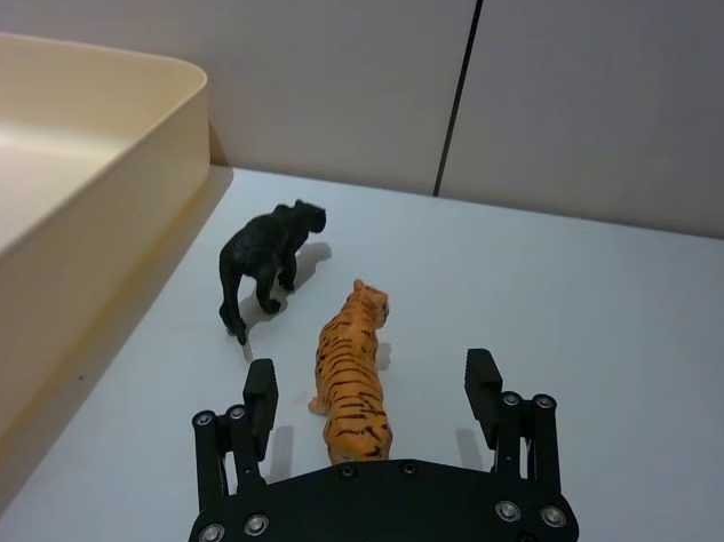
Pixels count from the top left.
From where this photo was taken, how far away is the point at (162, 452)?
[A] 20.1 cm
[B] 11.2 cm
A
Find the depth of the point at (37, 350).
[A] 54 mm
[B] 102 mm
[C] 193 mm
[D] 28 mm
C
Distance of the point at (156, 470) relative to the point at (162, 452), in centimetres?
0.8 cm
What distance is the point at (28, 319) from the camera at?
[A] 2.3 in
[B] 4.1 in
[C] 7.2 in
C
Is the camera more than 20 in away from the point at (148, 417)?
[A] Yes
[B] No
B
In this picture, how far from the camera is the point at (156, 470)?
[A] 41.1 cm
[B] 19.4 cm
B
